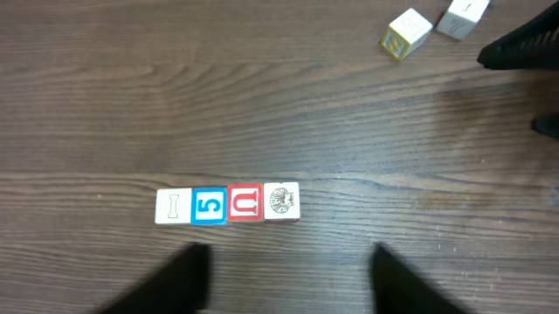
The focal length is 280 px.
**distance camera the spot at pixel column 345, row 116**
~11.2 inches

**From the camera, how far is the spot at pixel column 540, row 32?**
~8.0 inches

**What is the distance between the camera and the spot at pixel column 217, row 215?**
~9.2 inches

**Which object has the greater depth, the spot at pixel column 184, row 208 or the spot at pixel column 380, row 119?**
The spot at pixel column 380, row 119

**Give the depth of the spot at pixel column 148, row 211 relative to the camera.**
~10.5 inches

**Estimate how far the spot at pixel column 345, row 116 lies from the spot at pixel column 217, row 215 in the physical scene.**
~6.1 inches

**Estimate depth: the spot at pixel column 225, row 215.**
~9.2 inches

**Distance of the spot at pixel column 540, row 32 relative to the spot at pixel column 225, row 215?**
~10.7 inches

